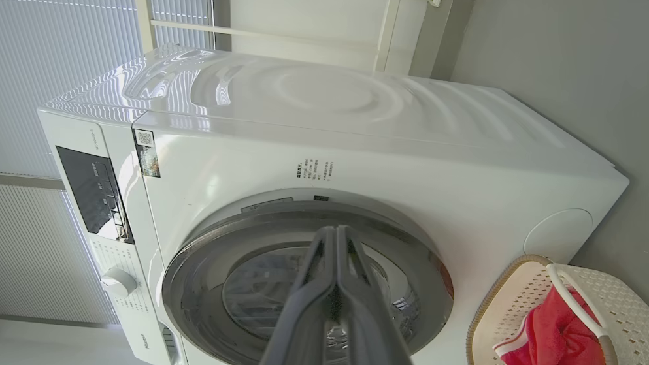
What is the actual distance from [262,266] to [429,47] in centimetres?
99.8

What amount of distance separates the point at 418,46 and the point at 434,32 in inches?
3.79

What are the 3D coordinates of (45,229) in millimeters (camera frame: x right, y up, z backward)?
(-1474, -249, -1661)

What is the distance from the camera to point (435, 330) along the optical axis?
0.542 m

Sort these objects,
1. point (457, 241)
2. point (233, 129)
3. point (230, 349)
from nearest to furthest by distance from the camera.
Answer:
point (233, 129), point (457, 241), point (230, 349)

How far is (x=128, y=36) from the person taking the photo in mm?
1217

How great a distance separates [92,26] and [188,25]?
40.1 centimetres

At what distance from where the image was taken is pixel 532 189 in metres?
0.436

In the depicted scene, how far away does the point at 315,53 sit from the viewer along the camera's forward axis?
121.7 cm

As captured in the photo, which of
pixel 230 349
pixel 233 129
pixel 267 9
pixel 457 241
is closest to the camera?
pixel 233 129

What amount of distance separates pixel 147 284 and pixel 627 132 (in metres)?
0.820

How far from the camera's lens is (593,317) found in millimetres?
392

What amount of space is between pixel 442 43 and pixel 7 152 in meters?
1.913

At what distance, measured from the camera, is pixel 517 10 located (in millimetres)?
822

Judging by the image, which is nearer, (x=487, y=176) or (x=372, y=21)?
(x=487, y=176)

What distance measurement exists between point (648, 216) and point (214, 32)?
1.280 m

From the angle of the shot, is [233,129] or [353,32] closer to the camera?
[233,129]

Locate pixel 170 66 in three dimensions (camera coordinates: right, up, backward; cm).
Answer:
(-29.2, 22.0, -60.7)

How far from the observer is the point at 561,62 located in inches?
25.35

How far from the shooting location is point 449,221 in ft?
1.532

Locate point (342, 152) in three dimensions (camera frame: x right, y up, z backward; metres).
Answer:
(0.023, 0.038, -0.411)

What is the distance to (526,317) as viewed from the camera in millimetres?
539

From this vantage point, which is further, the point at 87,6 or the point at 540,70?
the point at 87,6
